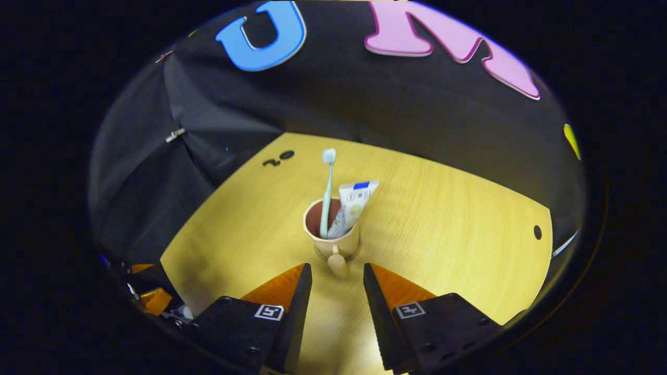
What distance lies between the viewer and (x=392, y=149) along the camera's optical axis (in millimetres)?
469

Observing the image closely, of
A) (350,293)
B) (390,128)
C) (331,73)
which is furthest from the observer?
(390,128)

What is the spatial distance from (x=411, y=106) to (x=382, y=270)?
35.5 cm

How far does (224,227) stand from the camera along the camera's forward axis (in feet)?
1.20

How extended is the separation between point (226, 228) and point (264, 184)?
18.6cm

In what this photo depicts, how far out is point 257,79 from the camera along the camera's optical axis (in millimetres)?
361

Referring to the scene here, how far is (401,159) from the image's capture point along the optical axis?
0.45 metres

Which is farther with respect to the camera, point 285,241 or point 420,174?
point 420,174

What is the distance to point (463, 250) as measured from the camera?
23.5 cm

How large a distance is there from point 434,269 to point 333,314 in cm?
19.5

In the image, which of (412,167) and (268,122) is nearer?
(412,167)

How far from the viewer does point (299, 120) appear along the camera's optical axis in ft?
1.71

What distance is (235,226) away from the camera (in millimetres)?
365

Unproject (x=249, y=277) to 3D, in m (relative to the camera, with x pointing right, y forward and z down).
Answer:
(-0.172, 0.268, 0.197)

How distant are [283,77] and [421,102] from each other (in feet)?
1.17

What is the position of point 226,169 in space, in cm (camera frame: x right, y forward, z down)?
(-58.7, 77.5, -14.3)

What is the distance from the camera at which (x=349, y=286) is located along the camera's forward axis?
241 millimetres

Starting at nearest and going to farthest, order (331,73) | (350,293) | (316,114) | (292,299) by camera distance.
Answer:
1. (292,299)
2. (350,293)
3. (331,73)
4. (316,114)

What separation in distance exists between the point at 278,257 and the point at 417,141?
0.45 m

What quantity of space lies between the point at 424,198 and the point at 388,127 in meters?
0.22

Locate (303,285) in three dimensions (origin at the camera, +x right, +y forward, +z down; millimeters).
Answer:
(-23, 104, 78)

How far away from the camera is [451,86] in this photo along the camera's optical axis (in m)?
0.19

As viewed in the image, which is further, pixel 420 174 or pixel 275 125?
pixel 275 125
